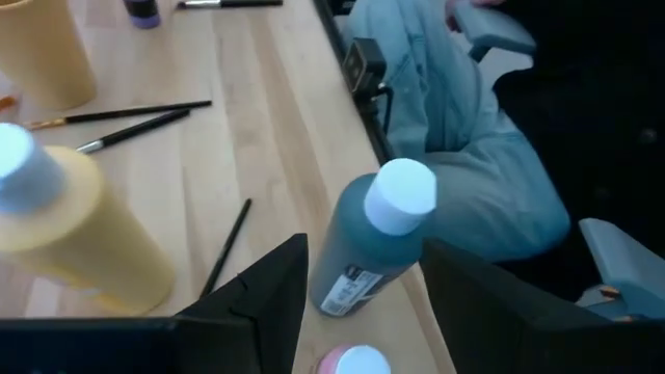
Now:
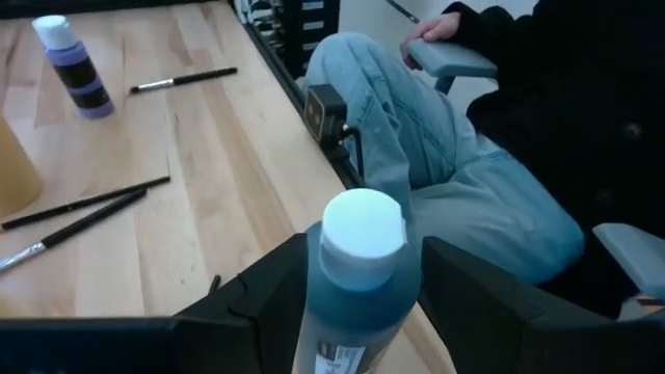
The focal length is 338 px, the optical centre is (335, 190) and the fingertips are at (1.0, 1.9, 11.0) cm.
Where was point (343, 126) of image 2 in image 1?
[379, 84]
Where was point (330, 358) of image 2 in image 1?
[352, 279]
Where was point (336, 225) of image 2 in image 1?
[387, 181]
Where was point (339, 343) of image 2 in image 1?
[365, 268]
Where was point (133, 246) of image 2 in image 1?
[177, 159]
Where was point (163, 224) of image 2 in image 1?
[204, 145]
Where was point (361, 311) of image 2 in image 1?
[383, 249]
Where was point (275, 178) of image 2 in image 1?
[308, 121]
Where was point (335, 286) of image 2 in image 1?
[370, 224]
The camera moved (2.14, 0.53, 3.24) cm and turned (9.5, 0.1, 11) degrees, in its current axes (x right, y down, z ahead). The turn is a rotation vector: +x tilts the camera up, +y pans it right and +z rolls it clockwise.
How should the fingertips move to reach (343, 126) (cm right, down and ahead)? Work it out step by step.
Match in image 1: (379, 84)
Lens distortion: small
Corrected for the turn = (379, 84) rotated by (-9.5, -0.1, -11) degrees = (362, 137)
Disparity in x = 362 - 343 = 19 px
Pixels from centre = 362 - 335 = 27 px
Depth = (focal length * move right - pixels from centre * move ahead) / disparity = (338 * 2.14 - 27 * 3.24) / 19 = (723.32 - 87.48) / 19 = 635.84 / 19 = 33.5 cm
Right of the camera = (x - centre x) * depth / focal length = (343 - 335) * 33.5 / 338 = 0.8 cm
Down from the camera = (y - centre y) * depth / focal length = (126 - 190) * 33.5 / 338 = -6.3 cm
Offset = (right, down, depth) - fingertips = (0.8, -6.3, 33.5) - (1.0, 1.9, 11.0) = (-0.2, -8.2, 22.5) cm
Is that point where the fingertips would close? no
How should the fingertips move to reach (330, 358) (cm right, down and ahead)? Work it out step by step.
Match in image 1: (352, 279)
Lens distortion: small
Corrected for the turn = (352, 279) rotated by (-9.5, -0.1, -11) degrees = (376, 337)
Disparity in x = 376 - 330 = 46 px
Pixels from centre = 376 - 335 = 41 px
Depth = (focal length * move right - pixels from centre * move ahead) / disparity = (338 * 2.14 - 41 * 3.24) / 46 = (723.32 - 132.84) / 46 = 590.48 / 46 = 12.8 cm
Right of the camera = (x - centre x) * depth / focal length = (330 - 335) * 12.8 / 338 = -0.2 cm
Down from the camera = (y - centre y) * depth / focal length = (358 - 190) * 12.8 / 338 = 6.4 cm
Offset = (right, down, depth) - fingertips = (-0.2, 6.4, 12.8) - (1.0, 1.9, 11.0) = (-1.2, 4.5, 1.8) cm
Is that point where the fingertips would close? no
